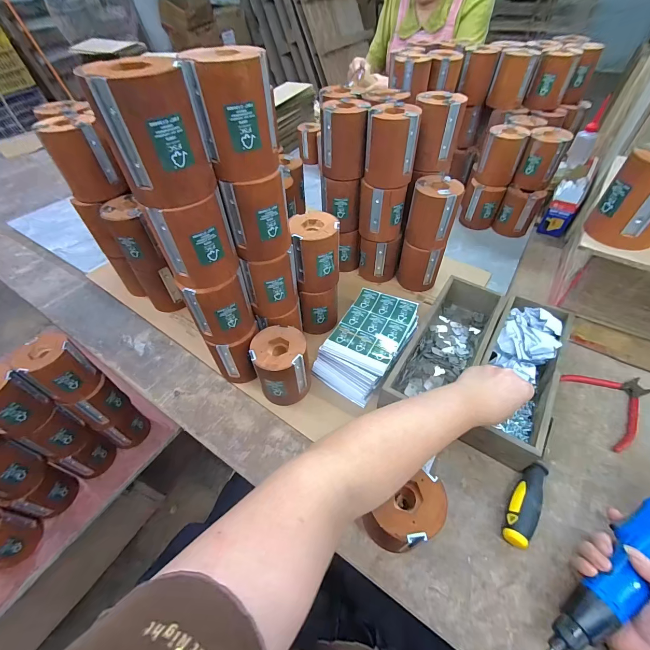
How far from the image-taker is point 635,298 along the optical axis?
17.72 inches

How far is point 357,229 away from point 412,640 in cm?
60.1

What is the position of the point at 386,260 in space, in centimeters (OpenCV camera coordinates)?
(12.2, -12.8, 61.6)

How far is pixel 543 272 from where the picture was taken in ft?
2.22

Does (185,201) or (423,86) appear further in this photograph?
(423,86)

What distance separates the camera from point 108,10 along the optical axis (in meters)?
1.70

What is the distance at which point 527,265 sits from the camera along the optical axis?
71.2 centimetres

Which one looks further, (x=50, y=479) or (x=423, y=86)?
(x=423, y=86)

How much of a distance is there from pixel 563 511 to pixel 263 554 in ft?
1.35

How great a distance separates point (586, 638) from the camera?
0.941 ft

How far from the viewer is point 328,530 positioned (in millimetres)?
210

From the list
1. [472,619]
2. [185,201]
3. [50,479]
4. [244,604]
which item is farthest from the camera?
[50,479]

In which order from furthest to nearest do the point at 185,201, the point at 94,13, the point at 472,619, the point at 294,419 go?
the point at 94,13 > the point at 294,419 > the point at 472,619 > the point at 185,201

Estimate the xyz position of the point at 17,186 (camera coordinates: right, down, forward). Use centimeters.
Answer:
(-105.2, -47.4, 106.4)

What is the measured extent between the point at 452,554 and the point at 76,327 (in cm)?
72.4

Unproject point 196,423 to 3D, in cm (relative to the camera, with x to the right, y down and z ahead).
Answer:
(-19.5, 15.0, 47.4)

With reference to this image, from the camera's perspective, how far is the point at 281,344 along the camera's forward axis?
0.44 meters

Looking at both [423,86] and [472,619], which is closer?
[472,619]

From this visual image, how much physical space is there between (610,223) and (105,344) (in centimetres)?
80.5

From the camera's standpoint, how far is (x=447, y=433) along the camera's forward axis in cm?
30.4

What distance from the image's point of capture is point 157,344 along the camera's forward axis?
57.3 cm

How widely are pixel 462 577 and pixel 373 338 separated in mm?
307

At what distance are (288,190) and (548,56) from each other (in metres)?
0.66
